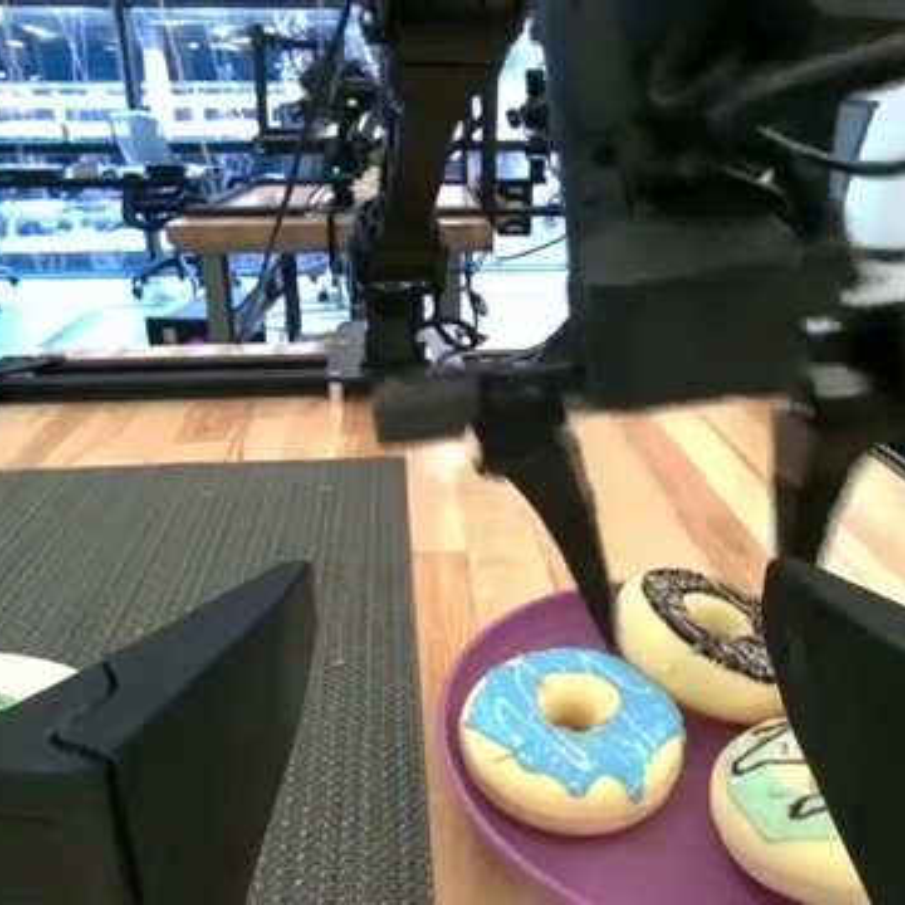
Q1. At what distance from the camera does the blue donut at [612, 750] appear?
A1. 0.281m

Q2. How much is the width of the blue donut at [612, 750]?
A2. 0.065m

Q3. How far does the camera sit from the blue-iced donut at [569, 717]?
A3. 0.304m

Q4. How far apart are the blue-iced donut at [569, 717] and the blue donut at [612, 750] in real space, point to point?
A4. 0.026m

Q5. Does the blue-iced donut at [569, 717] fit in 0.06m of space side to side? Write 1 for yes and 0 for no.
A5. 0

